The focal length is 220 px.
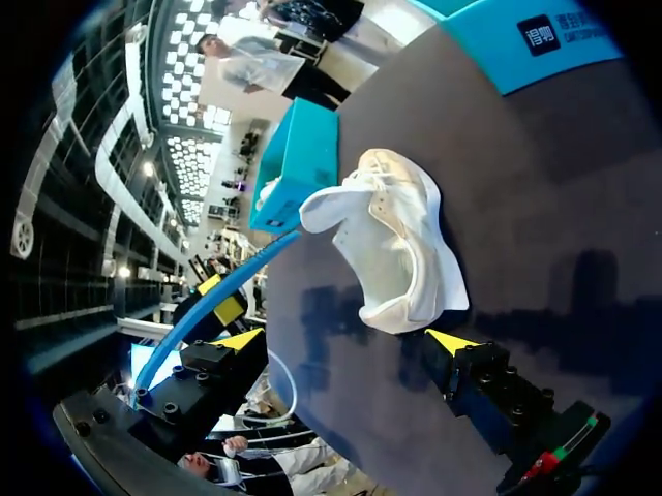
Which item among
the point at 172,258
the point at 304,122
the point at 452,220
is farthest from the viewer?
the point at 172,258

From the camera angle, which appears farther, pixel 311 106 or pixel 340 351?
pixel 311 106

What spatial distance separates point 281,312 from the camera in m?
0.731

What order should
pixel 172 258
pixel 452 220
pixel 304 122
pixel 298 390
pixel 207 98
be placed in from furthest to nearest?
1. pixel 172 258
2. pixel 207 98
3. pixel 298 390
4. pixel 304 122
5. pixel 452 220

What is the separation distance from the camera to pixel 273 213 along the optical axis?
0.585m

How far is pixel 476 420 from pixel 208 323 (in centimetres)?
27.4

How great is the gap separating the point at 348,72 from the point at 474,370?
3540mm

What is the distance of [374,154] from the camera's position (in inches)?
11.96

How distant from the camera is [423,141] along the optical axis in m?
0.302

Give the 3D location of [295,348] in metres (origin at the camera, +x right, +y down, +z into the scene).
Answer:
(-0.154, 0.290, 0.610)

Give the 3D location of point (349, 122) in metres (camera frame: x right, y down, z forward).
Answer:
(0.009, -0.350, 0.504)

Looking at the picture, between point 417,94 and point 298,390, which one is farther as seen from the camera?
point 298,390

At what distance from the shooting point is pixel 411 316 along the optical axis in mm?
186

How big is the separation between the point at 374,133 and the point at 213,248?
7365 mm

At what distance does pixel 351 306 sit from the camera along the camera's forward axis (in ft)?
1.346

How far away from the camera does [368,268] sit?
0.843 feet

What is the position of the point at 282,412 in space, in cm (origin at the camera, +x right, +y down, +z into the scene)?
(-104.3, 263.9, 280.1)

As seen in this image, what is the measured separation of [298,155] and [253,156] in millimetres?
7416

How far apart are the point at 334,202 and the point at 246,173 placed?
7880 mm

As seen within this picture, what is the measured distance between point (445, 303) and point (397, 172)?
17.6 cm

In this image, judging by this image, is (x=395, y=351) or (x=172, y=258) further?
(x=172, y=258)

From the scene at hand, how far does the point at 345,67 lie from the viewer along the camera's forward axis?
244.1 cm

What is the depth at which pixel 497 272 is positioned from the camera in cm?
19.8
